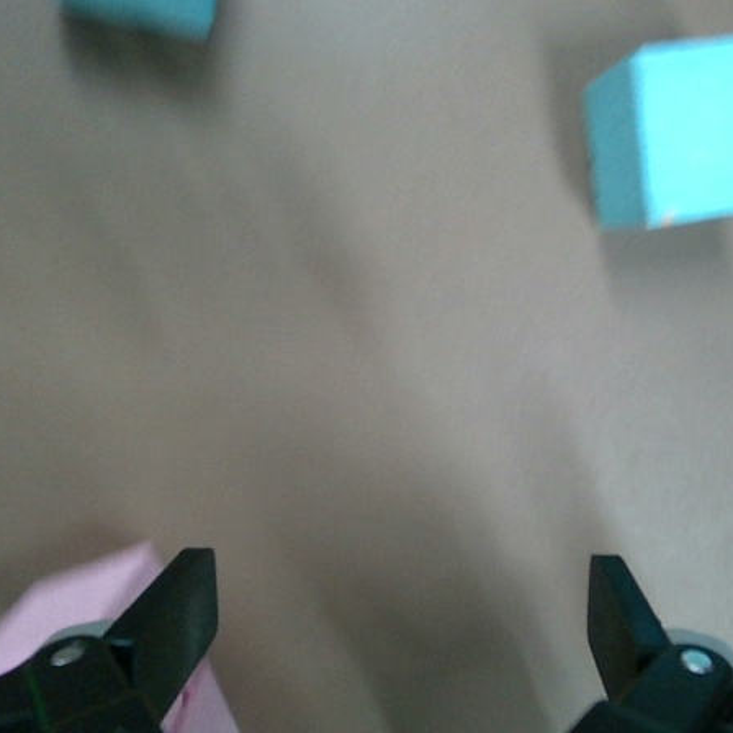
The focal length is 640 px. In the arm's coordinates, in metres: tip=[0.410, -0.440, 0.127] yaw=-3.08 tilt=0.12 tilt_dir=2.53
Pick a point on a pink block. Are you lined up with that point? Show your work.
Pink block: pixel (98, 589)
Where the gripper would land: (393, 433)
Offset right in the picture ≈ -0.129 m
Offset up in the picture ≈ -0.056 m
Picture right, in the arm's axes = (cos(yaw), sin(yaw)) = (cos(-3.08), sin(-3.08)) = (-0.998, -0.062)
Picture up, in the arm's axes = (-sin(yaw), cos(yaw)) = (0.062, -0.998)
Move = offset right × picture right + offset up × picture up = -0.129 × (-0.998, -0.062) + (-0.056) × (0.062, -0.998) = (0.125, 0.064) m
Goal = tip + move = (0.410, -0.440) + (0.125, 0.064) = (0.535, -0.376) m
Distance to move = √(0.125² + 0.064²) = 0.140 m
Lined up (within 0.02 m)? 0.140 ≥ 0.02, so no
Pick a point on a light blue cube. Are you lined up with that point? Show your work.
Light blue cube: pixel (694, 143)
Where the gripper would land: (393, 433)
Offset right in the picture ≈ 0.113 m
Offset up in the picture ≈ 0.121 m
Picture right, in the arm's axes = (cos(yaw), sin(yaw)) = (cos(-3.08), sin(-3.08)) = (-0.998, -0.062)
Picture up, in the arm's axes = (-sin(yaw), cos(yaw)) = (0.062, -0.998)
Move = offset right × picture right + offset up × picture up = 0.113 × (-0.998, -0.062) + 0.121 × (0.062, -0.998) = (-0.105, -0.128) m
Goal = tip + move = (0.410, -0.440) + (-0.105, -0.128) = (0.305, -0.568) m
Distance to move = √((-0.105)² + (-0.128)²) = 0.166 m
Lined up (within 0.02 m)? 0.166 ≥ 0.02, so no
